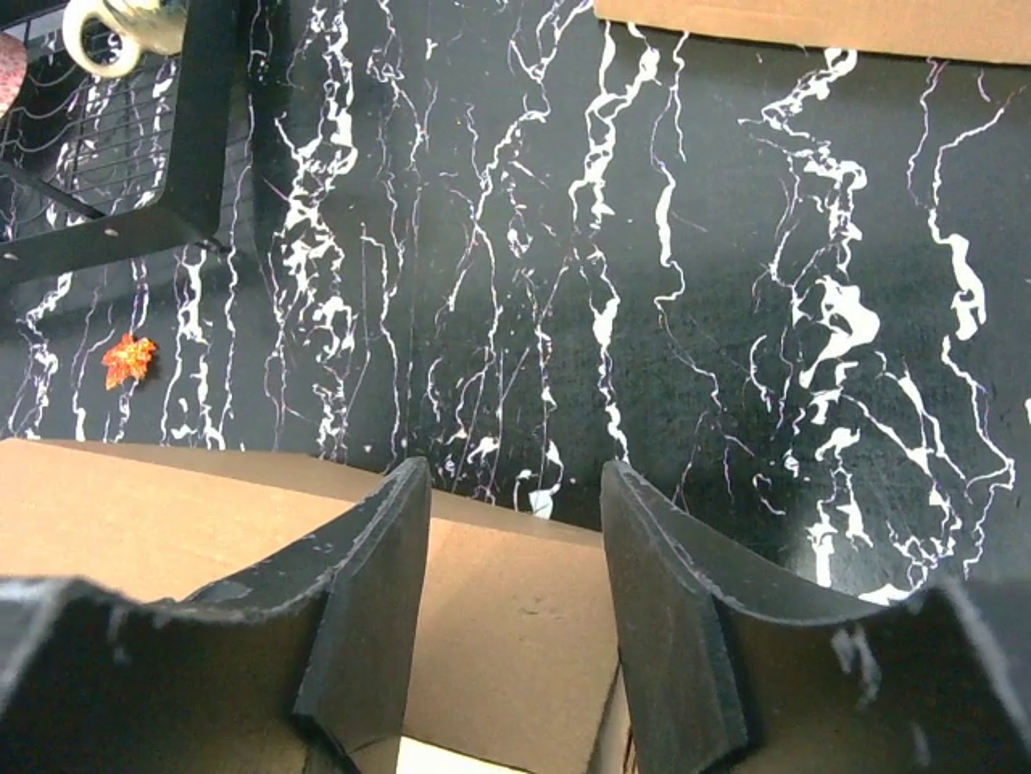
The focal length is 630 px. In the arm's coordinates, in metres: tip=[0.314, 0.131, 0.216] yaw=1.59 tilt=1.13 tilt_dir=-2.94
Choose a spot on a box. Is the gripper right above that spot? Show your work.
Box: at (517, 686)
Going straight down, the gripper lands at: (659, 510)
Error right in the picture ≈ -0.004 m
Error up in the picture ≈ -0.049 m
Picture right, in the arm's axes = (cos(yaw), sin(yaw)) = (cos(1.59), sin(1.59)) = (-0.019, 1.000)
Picture up, in the arm's axes = (-sin(yaw), cos(yaw)) = (-1.000, -0.019)
Move = error right · picture right + error up · picture up = -0.004 · (-0.019, 1.000) + (-0.049) · (-1.000, -0.019) = (0.049, -0.003) m
Goal = tip + move = (0.314, 0.131) + (0.049, -0.003) = (0.363, 0.128) m
Length of the move = √(0.049² + (-0.003)²) = 0.049 m
Lined up (within 0.02 m)? 0.049 ≥ 0.02, so no
